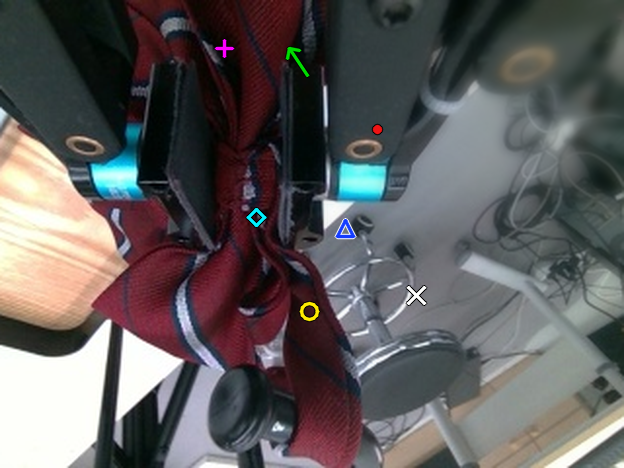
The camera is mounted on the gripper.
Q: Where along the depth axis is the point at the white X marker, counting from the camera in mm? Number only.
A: 1550
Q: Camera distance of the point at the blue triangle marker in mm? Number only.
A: 1228
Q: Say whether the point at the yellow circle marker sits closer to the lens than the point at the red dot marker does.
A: Nope.
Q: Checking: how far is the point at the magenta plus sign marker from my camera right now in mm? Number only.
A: 89
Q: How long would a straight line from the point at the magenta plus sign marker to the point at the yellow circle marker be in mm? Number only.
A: 60
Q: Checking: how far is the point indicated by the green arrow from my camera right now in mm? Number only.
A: 86
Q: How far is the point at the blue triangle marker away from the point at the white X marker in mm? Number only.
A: 487
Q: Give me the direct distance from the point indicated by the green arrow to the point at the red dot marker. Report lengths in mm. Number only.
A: 35
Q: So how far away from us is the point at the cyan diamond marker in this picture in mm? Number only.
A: 99
